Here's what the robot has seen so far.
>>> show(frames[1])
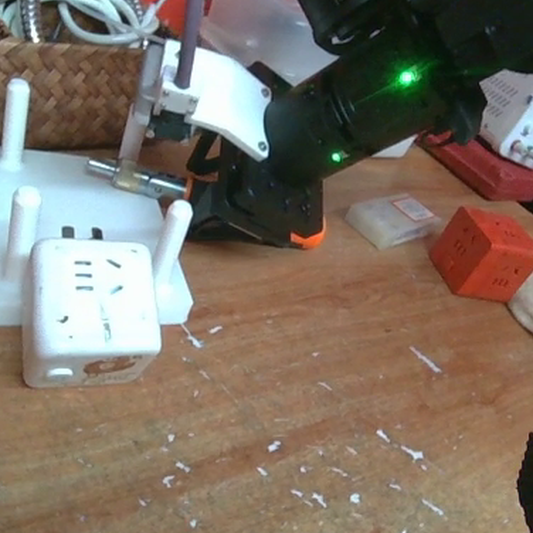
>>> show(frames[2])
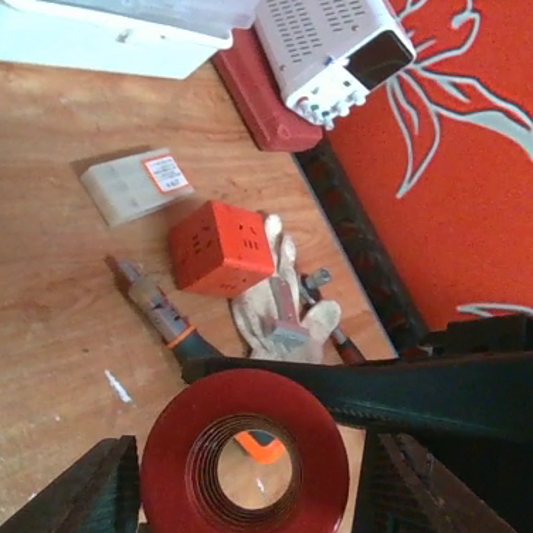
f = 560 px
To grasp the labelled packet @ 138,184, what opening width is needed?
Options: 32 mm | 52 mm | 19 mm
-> 52 mm
